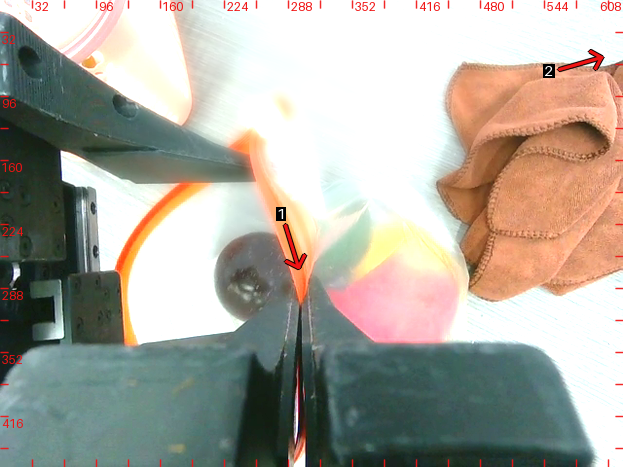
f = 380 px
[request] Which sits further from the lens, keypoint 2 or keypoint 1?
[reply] keypoint 2
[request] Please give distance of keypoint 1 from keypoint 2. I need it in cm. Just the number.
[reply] 40
